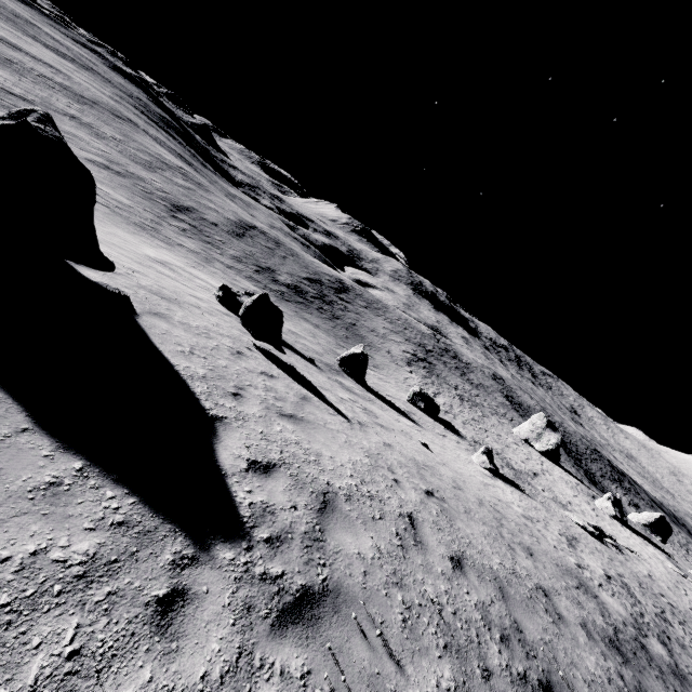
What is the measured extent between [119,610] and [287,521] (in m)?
2.12

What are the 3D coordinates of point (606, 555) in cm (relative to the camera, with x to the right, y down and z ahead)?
(1347, 1084, 1792)

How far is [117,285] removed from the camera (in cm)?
827

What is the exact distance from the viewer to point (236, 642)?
2852mm

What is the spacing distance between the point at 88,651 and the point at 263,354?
9316 mm

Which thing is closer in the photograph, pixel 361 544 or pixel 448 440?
pixel 361 544

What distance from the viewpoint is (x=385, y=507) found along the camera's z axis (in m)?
6.33

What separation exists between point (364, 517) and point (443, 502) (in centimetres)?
410

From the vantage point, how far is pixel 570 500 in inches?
1156

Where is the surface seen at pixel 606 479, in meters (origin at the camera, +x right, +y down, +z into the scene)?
(58.15, 29.86, 77.38)

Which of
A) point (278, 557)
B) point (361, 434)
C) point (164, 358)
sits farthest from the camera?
point (361, 434)

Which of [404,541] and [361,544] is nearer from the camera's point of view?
[361,544]

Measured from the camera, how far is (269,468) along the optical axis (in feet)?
17.0

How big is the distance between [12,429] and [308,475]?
375cm

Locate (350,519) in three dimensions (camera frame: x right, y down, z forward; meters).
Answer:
(0.08, 2.68, 5.34)

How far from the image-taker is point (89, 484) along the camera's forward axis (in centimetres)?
323

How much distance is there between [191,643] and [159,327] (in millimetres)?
6133

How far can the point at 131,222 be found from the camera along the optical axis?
23.0 m

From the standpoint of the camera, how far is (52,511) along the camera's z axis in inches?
112

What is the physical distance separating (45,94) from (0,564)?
227 ft

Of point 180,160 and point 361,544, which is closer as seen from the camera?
point 361,544

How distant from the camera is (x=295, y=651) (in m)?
3.09

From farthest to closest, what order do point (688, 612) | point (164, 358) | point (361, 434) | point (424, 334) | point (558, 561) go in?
point (424, 334), point (688, 612), point (558, 561), point (361, 434), point (164, 358)
